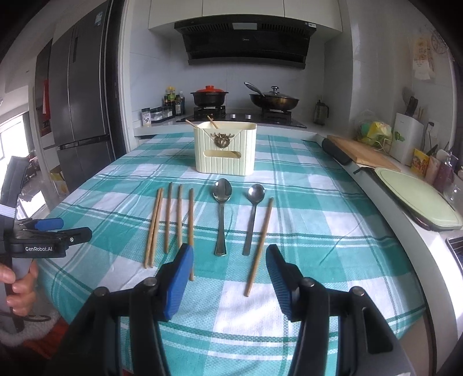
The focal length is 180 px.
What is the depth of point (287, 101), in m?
0.896
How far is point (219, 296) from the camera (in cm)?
19.4
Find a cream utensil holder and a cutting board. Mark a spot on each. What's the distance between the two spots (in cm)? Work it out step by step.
Cream utensil holder: at (225, 150), depth ≈ 44.3 cm
Cutting board: at (362, 154), depth ≈ 46.5 cm
Gap in the image plane ≈ 46.3 cm
Depth gap = 46.5 - 44.3 = 2.2 cm
Distance = √(gap in the image plane² + depth gap²) = √(46.3² + 2.2²) = 46.4 cm
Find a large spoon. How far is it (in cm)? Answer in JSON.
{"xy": [222, 188], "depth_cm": 38.3}
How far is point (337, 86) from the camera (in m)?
0.837
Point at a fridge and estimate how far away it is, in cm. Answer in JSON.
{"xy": [86, 123], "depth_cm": 84.4}
